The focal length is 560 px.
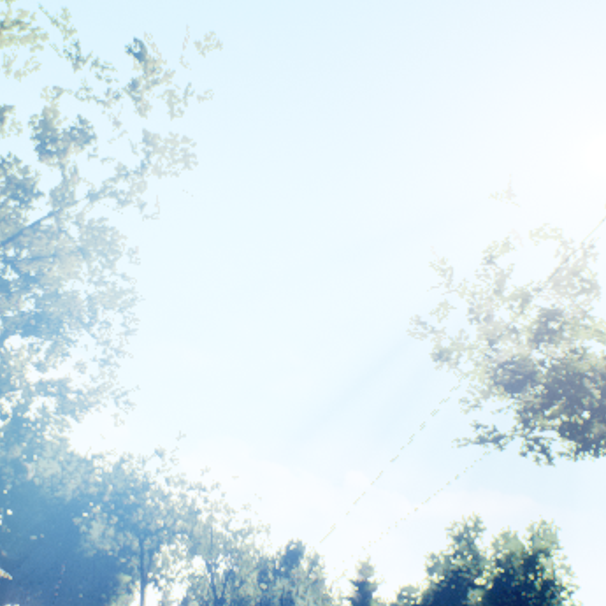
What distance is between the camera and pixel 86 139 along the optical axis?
16964 mm

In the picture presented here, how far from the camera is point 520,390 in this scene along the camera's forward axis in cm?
2468

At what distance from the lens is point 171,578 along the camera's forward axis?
5971 cm

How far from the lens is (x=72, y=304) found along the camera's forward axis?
17104 millimetres
